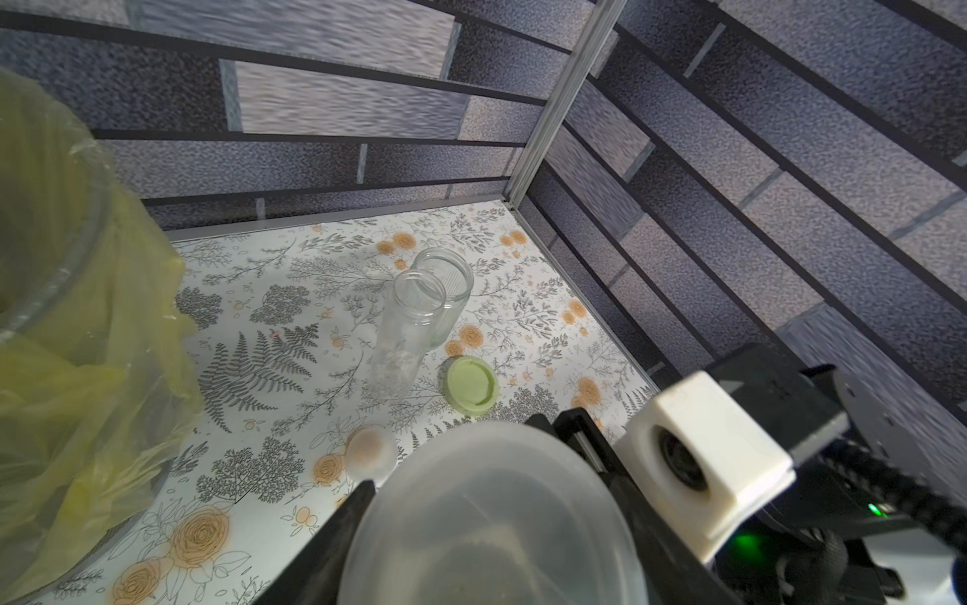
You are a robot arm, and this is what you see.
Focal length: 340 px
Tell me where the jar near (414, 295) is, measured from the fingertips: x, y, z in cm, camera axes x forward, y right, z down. (22.6, -7.0, -5.5)
